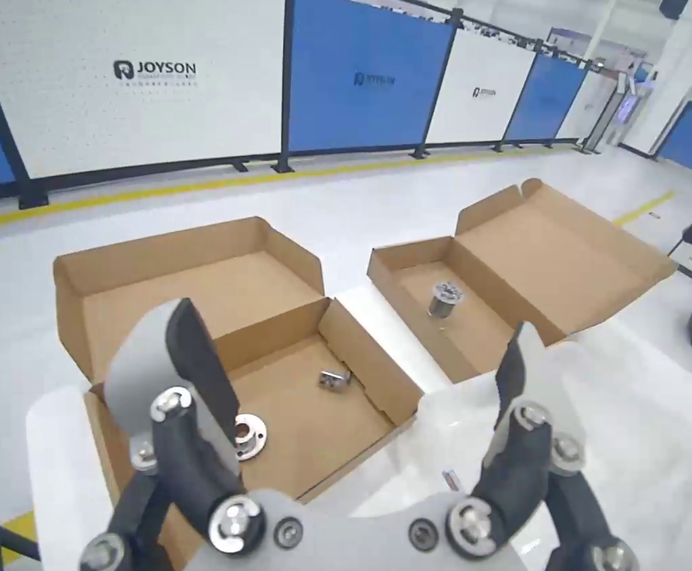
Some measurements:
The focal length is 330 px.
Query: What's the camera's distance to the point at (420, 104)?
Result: 2.55 meters, roughly.
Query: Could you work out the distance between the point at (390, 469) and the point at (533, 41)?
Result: 3.81 meters
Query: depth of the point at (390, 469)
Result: About 0.38 meters from the camera.
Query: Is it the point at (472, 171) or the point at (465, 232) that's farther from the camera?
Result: The farther one is the point at (472, 171).
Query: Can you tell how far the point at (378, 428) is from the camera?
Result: The depth is 0.42 meters.
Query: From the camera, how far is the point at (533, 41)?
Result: Somewhere near 2.88 meters.
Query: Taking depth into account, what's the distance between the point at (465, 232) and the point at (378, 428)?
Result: Around 0.48 meters.
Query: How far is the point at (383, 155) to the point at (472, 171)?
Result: Looks like 0.80 meters.
